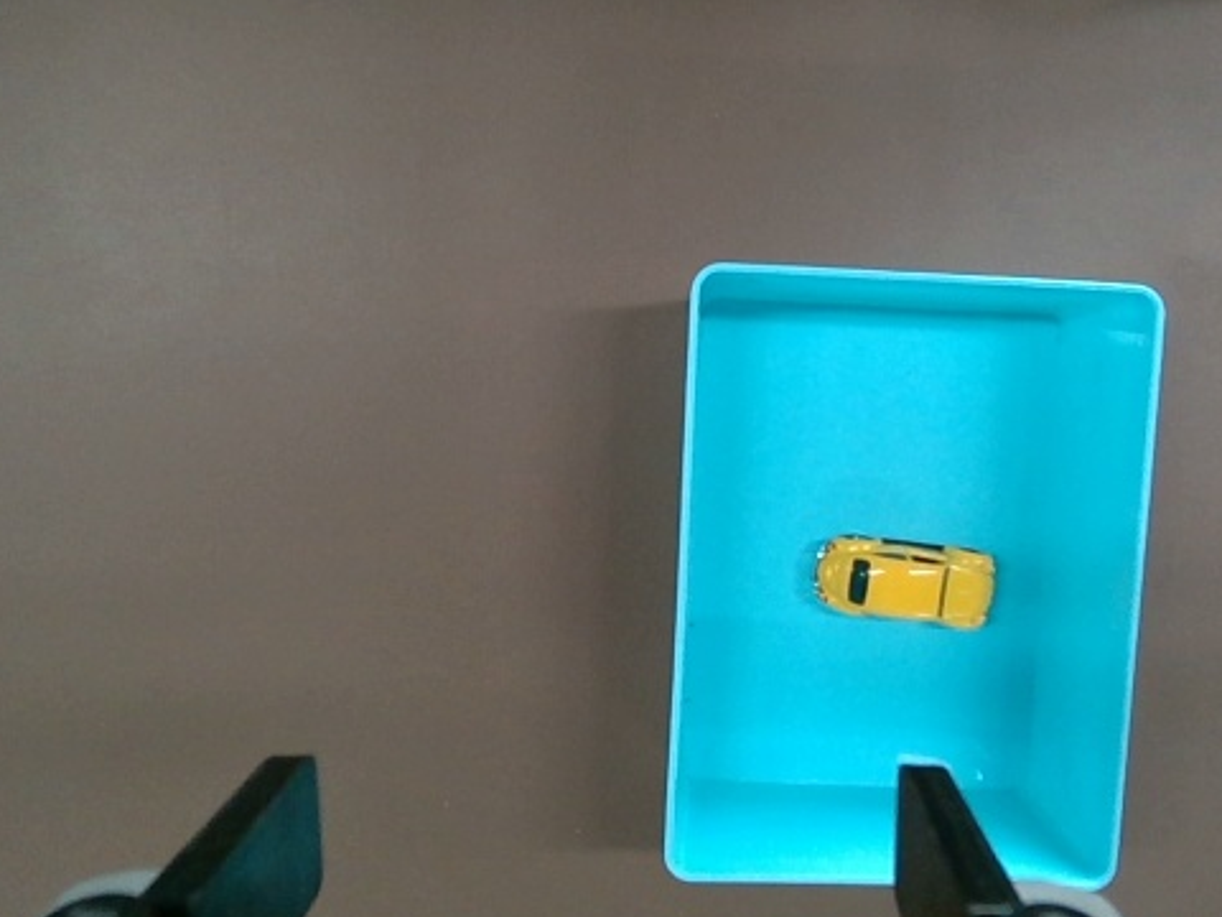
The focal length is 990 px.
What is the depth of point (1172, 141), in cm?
59.3
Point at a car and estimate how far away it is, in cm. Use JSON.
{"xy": [905, 579], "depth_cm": 57.0}
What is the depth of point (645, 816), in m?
0.614
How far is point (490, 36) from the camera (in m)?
0.578
